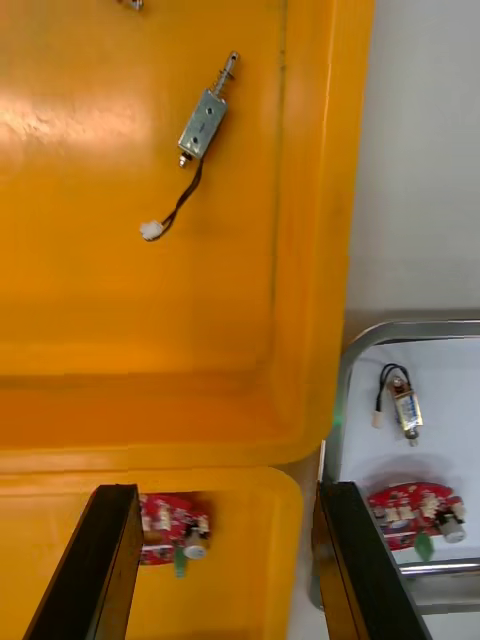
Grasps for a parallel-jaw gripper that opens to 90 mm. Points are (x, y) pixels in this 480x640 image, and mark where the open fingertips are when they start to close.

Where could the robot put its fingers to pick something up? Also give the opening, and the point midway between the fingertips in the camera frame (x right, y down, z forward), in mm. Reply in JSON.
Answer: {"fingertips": [[171, 108], [232, 145]], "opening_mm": 36, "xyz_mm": [-14, -95, 202]}

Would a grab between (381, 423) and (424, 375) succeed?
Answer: Yes

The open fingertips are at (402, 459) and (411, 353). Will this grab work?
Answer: Yes

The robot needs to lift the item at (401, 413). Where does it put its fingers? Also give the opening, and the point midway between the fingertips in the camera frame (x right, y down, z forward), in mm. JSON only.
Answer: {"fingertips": [[374, 415], [427, 402]], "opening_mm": 38, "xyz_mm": [119, 69, 273]}

